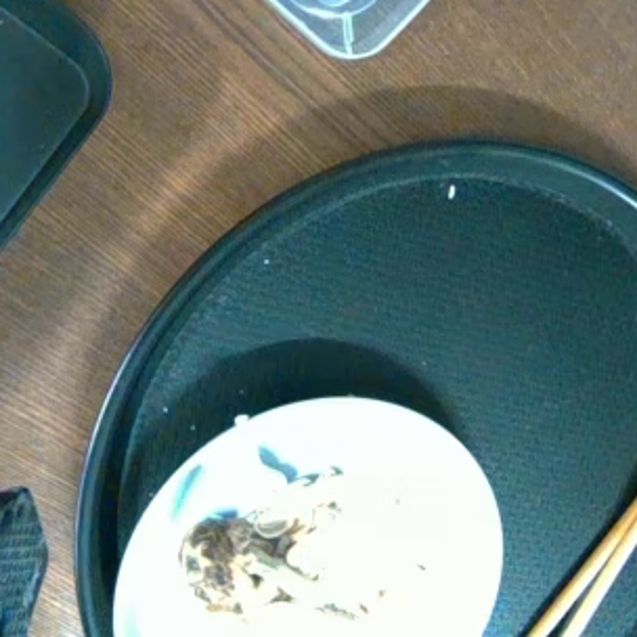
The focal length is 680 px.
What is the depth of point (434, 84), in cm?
32.6
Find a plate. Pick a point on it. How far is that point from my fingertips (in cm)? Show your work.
Where the fingertips would meet: pixel (376, 523), depth ≈ 9.5 cm
Plate: pixel (403, 506), depth ≈ 34.4 cm
Ahead = object depth − fingertip depth = 34.4 − 9.5 = 24.9 cm
Right of the fingertips ≈ 1.1 cm
Down from the fingertips ≈ 7.9 cm
Straight-line distance = √(ahead² + right² + down²) = √(24.9² + 1.1² + 7.9²) = 26.1 cm
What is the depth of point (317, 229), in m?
0.314
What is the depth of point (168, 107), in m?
0.289
